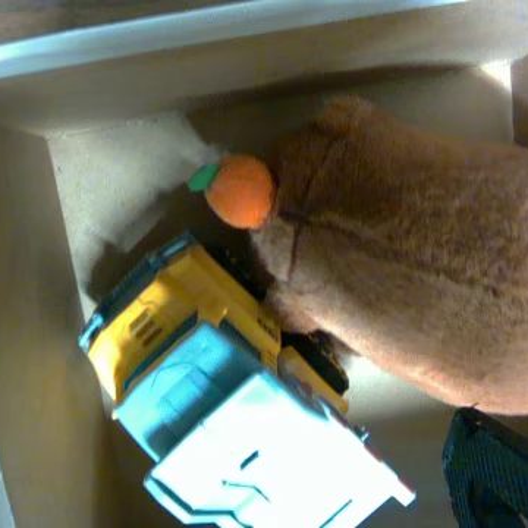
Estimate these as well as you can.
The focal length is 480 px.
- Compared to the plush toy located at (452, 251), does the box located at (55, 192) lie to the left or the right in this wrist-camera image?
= left
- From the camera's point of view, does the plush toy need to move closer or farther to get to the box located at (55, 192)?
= farther
